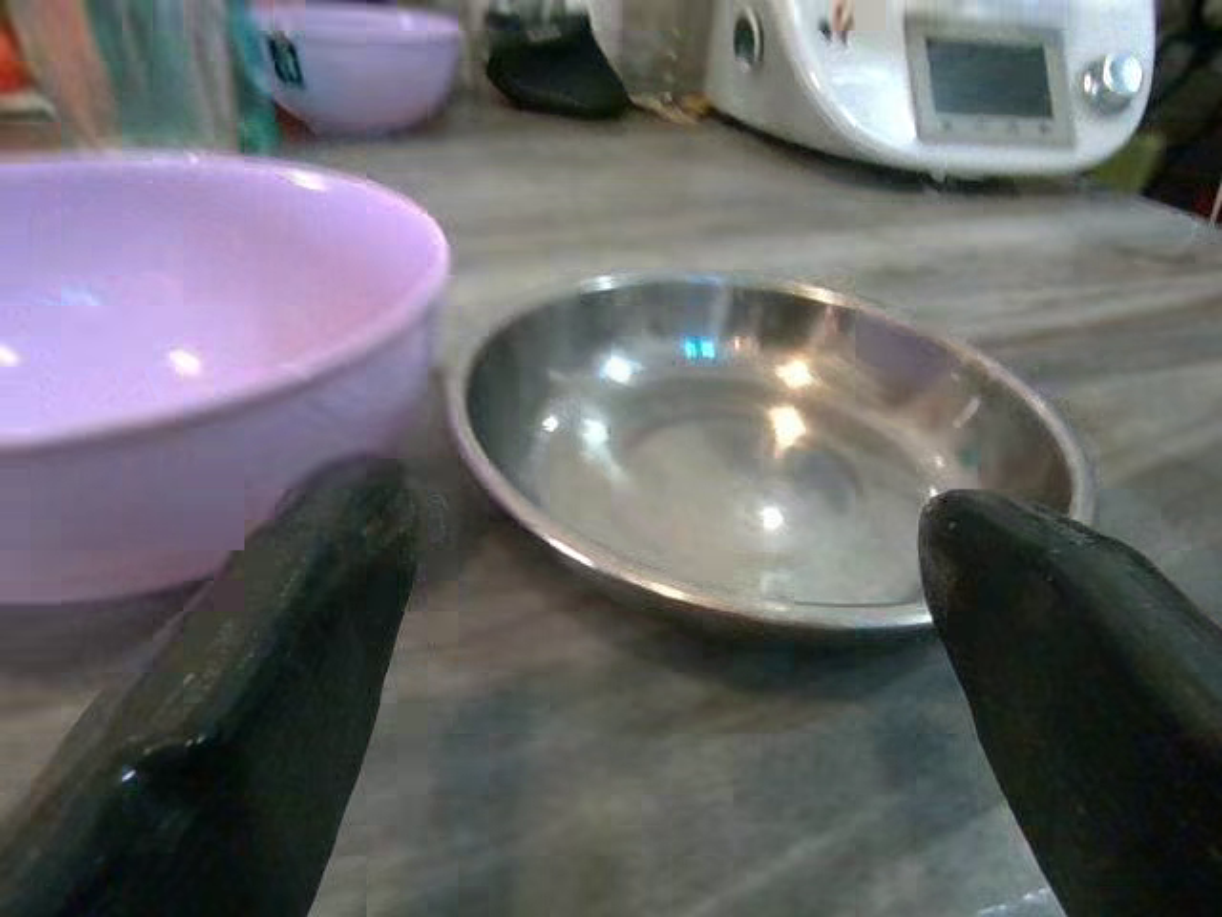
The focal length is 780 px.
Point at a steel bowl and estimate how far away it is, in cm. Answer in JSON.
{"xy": [764, 449], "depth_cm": 22.3}
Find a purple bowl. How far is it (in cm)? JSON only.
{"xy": [174, 342], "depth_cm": 19.9}
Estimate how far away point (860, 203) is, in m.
0.458
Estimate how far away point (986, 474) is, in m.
0.207
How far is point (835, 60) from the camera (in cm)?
46.4
